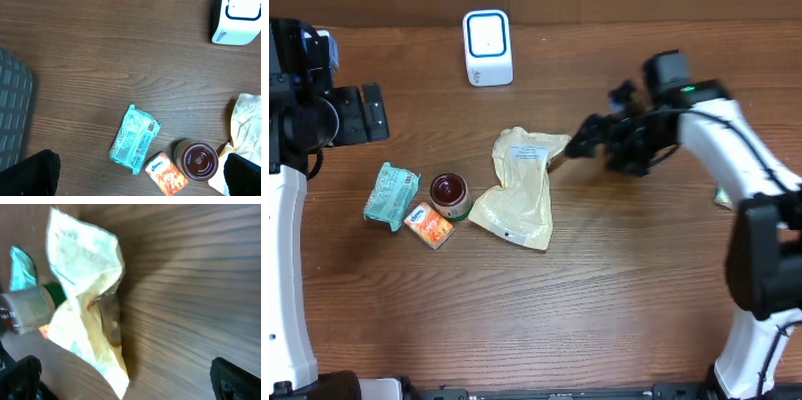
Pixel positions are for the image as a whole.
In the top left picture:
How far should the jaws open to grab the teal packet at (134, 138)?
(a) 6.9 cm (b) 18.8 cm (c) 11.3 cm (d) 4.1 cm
(a) 6.9 cm

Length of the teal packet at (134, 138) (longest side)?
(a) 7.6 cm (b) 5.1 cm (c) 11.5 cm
(c) 11.5 cm

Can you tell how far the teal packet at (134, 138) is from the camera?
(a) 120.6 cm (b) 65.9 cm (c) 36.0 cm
(c) 36.0 cm

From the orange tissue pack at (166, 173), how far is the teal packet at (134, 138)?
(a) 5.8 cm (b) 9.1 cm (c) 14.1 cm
(b) 9.1 cm

